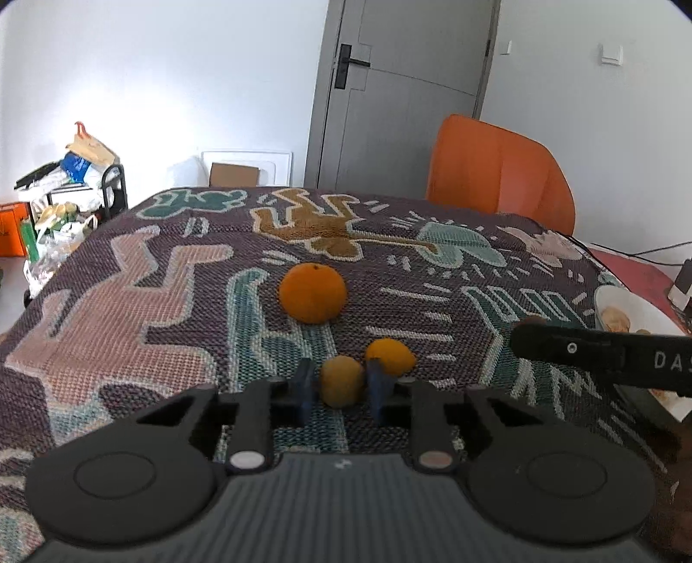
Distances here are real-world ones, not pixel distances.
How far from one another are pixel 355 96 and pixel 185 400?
5.267 feet

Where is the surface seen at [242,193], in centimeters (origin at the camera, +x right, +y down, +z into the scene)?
(-12.7, -12.2, 38.3)

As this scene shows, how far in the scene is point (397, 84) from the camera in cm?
134.5

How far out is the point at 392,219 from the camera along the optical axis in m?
0.384

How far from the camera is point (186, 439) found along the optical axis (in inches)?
2.46

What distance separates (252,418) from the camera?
7.6 cm

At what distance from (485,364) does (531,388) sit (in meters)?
0.038

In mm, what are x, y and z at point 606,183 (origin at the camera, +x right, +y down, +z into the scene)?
(890, -358, 768)

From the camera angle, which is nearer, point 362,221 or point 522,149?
point 362,221

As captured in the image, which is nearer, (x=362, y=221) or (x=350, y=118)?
(x=362, y=221)

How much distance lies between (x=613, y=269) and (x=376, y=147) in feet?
4.354

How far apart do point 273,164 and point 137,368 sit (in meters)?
1.508

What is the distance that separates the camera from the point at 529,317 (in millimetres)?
247

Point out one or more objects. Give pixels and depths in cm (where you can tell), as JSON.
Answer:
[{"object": "orange chair", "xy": [497, 173], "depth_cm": 71.4}, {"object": "patterned blanket", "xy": [129, 312], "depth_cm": 18.5}, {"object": "cluttered rack", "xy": [69, 190]}]

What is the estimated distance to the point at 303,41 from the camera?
1160mm

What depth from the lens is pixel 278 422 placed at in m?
0.094

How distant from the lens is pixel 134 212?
1.023ft

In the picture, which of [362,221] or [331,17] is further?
[331,17]
